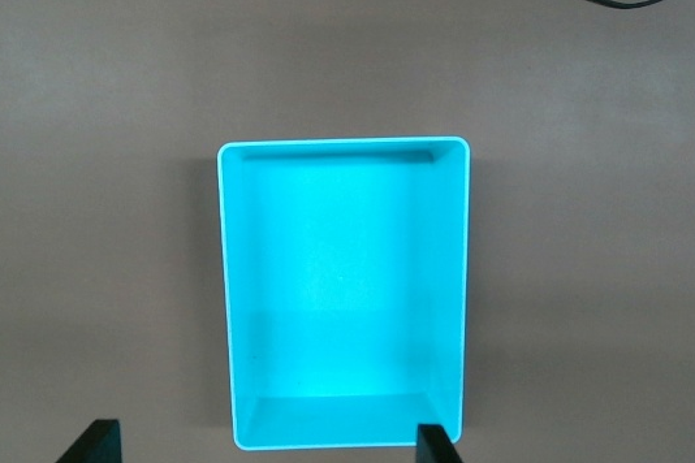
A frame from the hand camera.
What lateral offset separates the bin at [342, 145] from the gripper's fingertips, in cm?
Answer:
right: 5.0
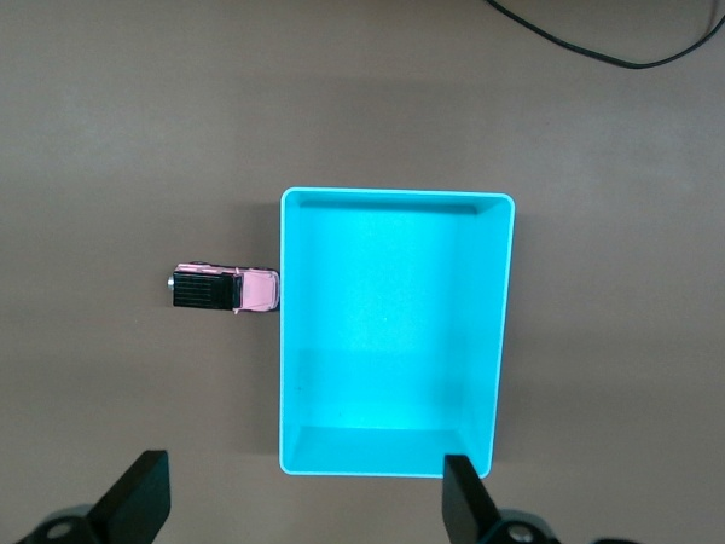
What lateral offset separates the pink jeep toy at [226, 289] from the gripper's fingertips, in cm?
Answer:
left: 12.0
